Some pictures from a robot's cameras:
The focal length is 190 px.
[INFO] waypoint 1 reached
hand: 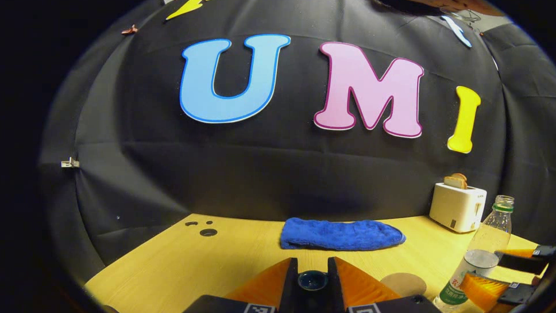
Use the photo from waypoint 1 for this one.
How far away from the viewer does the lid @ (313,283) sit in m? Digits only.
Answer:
0.101
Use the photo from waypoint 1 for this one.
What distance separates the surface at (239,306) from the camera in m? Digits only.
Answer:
0.058
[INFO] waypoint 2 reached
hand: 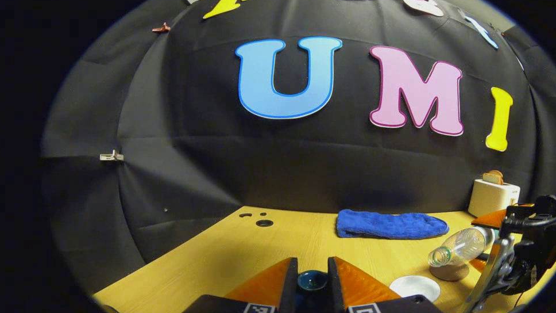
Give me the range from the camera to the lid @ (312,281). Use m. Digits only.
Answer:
0.103
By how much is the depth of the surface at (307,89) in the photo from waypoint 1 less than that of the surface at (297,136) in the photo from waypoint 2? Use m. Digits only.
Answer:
0.072
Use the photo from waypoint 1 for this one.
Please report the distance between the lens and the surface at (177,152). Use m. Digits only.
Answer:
0.516
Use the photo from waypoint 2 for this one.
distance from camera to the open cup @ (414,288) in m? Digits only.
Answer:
0.163
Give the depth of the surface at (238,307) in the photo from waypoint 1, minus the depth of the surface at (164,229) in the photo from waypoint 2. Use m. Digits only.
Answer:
-0.504
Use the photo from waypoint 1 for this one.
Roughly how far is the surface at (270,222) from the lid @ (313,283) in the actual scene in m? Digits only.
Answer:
0.496
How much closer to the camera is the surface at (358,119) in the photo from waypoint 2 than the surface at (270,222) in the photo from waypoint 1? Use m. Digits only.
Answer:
0.096
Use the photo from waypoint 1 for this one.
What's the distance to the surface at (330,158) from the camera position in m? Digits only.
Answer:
0.493
